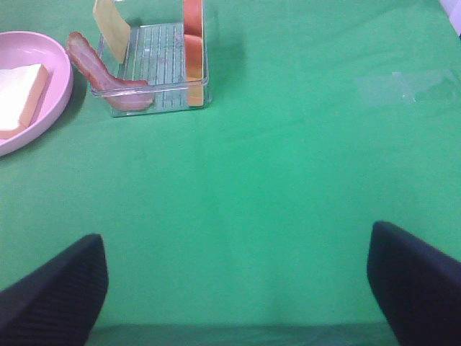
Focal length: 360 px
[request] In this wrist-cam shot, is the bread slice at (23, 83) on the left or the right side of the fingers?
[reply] left
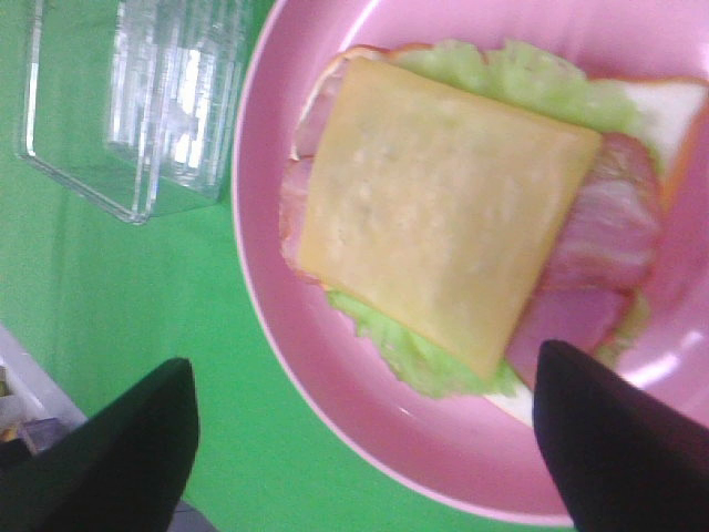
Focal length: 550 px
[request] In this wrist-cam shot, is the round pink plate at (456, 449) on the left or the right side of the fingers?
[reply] right
